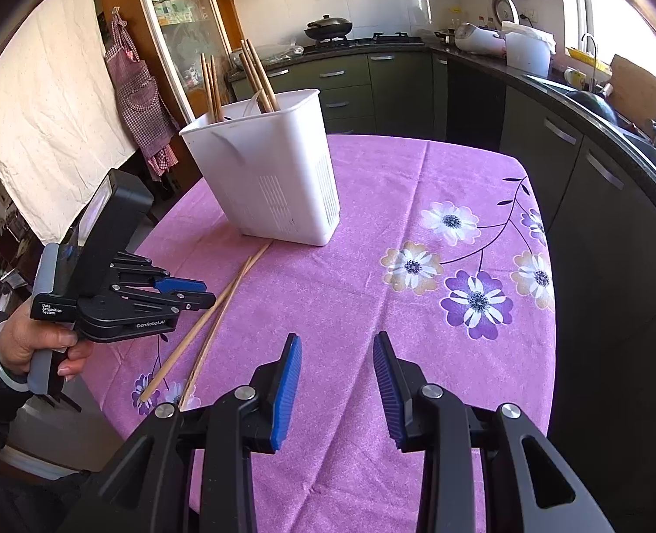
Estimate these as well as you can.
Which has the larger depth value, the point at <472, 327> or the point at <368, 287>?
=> The point at <368, 287>.
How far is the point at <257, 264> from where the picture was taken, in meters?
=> 0.300 m.
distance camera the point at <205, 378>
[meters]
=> 0.222 m.
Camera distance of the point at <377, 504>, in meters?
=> 0.132 m.
